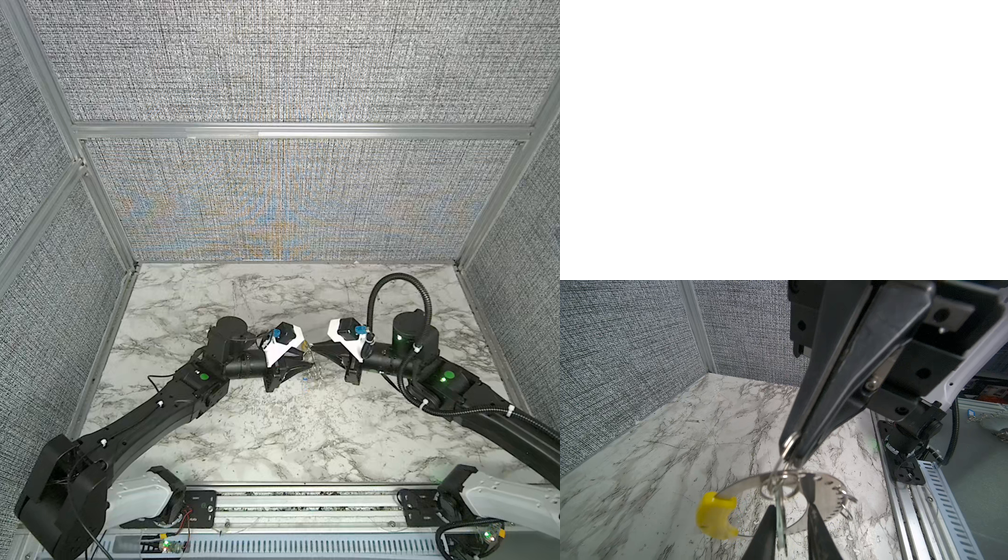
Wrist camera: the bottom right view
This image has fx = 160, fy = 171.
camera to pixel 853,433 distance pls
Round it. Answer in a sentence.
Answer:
The camera sees pixel 853,433 at a depth of 47 centimetres.
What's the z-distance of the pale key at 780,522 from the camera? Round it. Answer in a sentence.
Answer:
The pale key at 780,522 sits 8 centimetres from the camera.
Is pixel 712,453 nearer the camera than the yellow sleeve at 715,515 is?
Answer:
no
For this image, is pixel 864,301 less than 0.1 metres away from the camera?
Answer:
yes
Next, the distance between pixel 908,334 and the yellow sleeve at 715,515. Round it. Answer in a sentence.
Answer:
The distance from pixel 908,334 to the yellow sleeve at 715,515 is 14 centimetres.
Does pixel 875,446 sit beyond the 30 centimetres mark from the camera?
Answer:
yes
